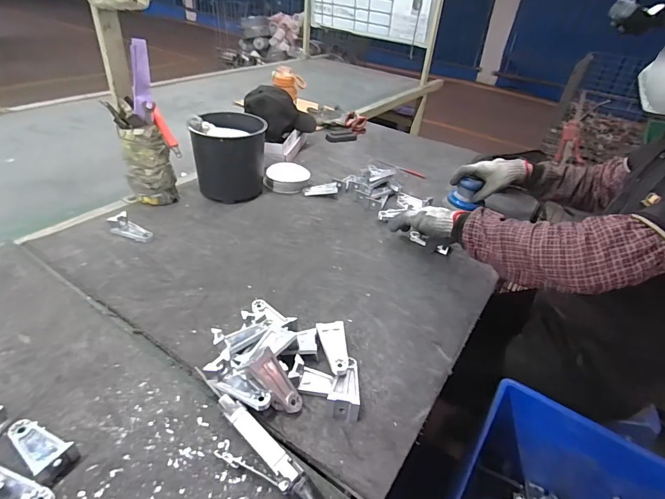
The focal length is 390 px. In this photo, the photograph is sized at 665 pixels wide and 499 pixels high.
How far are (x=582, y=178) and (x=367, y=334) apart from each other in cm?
71.6

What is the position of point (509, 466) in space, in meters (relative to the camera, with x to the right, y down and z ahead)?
(0.408, 0.501, 0.906)

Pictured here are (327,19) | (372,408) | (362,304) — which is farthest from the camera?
(327,19)

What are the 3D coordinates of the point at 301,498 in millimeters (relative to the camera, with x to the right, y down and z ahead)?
(-34, 277, 437)

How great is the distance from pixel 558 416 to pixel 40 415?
3.024 feet

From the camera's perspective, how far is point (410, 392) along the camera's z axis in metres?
0.580

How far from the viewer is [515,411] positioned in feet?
2.826

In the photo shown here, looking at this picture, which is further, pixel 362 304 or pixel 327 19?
pixel 327 19

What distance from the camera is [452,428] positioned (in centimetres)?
111.8

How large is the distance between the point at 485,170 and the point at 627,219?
1.417ft

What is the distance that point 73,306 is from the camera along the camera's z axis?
2.148 ft

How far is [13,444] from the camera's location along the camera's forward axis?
18.65 inches

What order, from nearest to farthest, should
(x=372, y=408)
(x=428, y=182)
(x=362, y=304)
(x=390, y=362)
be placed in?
(x=372, y=408) → (x=390, y=362) → (x=362, y=304) → (x=428, y=182)

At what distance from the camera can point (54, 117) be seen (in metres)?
1.420

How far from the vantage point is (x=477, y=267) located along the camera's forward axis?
83.4 cm

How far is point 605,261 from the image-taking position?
1.858 feet

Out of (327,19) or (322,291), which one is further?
(327,19)

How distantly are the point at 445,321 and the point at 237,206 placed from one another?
56.1 cm

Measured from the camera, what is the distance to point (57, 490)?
17.38 inches

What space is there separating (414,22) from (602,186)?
150.6cm

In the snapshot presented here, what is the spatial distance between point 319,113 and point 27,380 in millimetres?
1248

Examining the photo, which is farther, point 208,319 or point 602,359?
point 602,359

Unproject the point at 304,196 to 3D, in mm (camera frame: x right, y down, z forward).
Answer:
(-72, -139, 1030)
